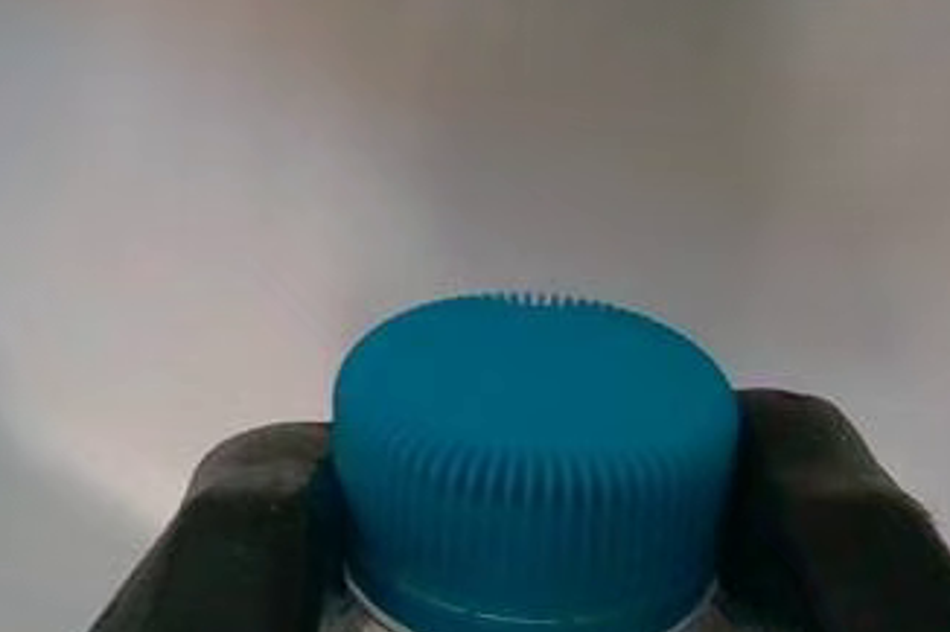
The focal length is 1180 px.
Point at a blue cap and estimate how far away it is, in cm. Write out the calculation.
Pixel: (528, 444)
Edge pixels: (342, 482), (727, 482)
Size in pixels = 727 - 342 = 385 px
True size ≈ 2.6 cm
Depth = focal length * true size / size in pixels = 1180 * 2.6 / 385 = 8.0 cm
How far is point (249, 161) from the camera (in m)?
0.20
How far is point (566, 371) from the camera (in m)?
0.09
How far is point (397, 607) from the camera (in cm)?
8.0
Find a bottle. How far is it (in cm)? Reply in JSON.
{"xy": [555, 569], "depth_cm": 7.6}
